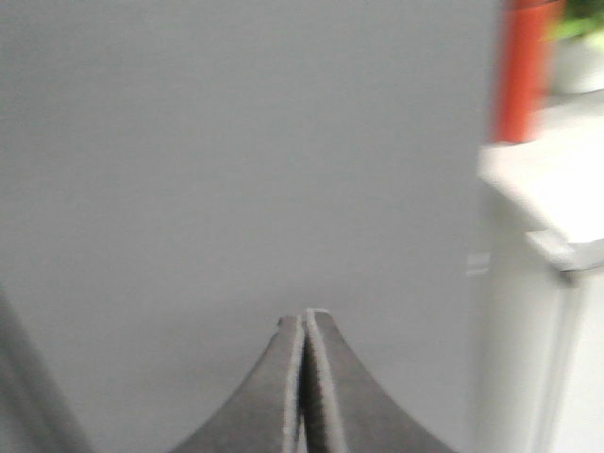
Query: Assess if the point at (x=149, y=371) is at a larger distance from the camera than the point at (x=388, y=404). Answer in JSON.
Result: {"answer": true}
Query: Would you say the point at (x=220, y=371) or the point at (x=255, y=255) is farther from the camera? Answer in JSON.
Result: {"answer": "point at (x=220, y=371)"}
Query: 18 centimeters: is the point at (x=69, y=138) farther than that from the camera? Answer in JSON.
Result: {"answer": true}
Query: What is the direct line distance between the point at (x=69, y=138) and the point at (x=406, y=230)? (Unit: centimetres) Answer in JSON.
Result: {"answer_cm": 26.0}
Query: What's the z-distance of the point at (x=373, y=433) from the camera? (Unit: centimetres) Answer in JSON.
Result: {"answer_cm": 6.6}
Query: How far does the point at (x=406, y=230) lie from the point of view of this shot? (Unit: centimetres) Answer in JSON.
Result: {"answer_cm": 39.1}
